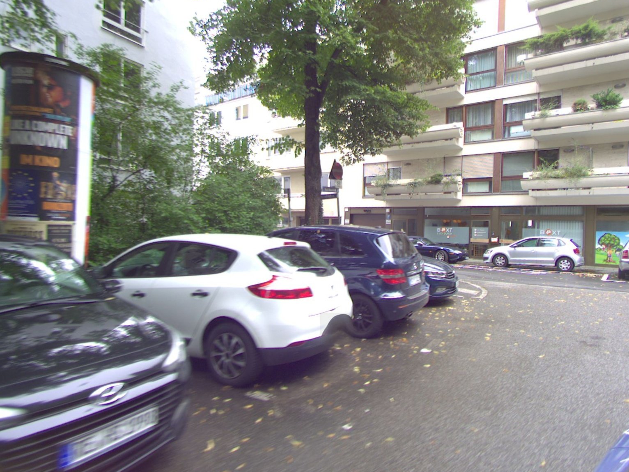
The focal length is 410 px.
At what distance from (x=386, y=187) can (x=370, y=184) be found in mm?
2870

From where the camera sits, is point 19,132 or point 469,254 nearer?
point 19,132

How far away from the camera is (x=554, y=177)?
1855 centimetres

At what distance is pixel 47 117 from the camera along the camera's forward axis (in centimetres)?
662

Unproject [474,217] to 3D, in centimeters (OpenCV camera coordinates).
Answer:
(878, -98, 2249)

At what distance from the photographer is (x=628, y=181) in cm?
1713

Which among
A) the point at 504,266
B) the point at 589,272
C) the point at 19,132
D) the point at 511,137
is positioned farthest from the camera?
the point at 511,137

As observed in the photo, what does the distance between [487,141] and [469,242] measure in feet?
18.0

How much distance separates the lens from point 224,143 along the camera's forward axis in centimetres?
1276

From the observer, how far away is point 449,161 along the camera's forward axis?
23.3 m

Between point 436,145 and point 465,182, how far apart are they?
2665mm

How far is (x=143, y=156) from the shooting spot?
9601 millimetres

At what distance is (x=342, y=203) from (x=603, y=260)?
1471cm

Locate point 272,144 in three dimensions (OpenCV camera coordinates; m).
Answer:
(-1.54, -3.26, 15.04)

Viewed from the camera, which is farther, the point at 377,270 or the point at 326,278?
the point at 377,270

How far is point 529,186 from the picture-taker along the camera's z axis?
63.7 ft

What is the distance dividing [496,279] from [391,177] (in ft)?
39.5

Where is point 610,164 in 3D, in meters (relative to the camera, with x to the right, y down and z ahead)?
(13.54, -3.18, 18.76)

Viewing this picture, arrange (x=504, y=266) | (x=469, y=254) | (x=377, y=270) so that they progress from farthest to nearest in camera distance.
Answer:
(x=469, y=254) > (x=504, y=266) > (x=377, y=270)

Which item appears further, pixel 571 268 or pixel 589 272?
pixel 571 268

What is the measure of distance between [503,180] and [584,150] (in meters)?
3.77

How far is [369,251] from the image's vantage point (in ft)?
19.3

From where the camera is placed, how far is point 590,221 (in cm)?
1927
